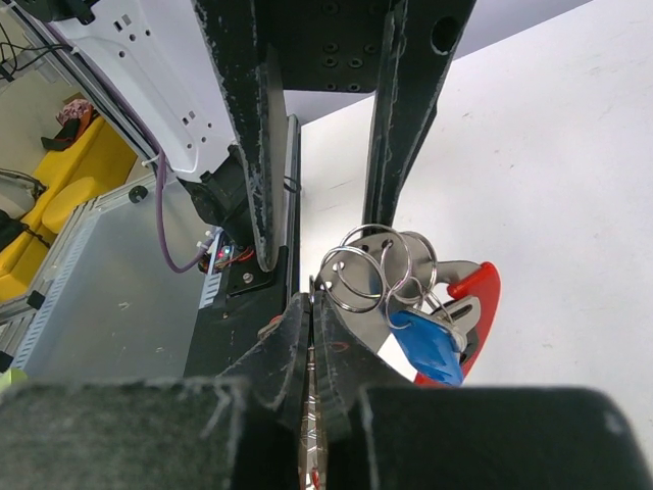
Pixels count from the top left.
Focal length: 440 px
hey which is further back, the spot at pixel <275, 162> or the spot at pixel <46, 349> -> The spot at pixel <46, 349>
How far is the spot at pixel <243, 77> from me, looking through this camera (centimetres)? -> 13.1 cm
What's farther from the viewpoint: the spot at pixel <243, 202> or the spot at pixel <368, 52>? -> The spot at pixel <243, 202>
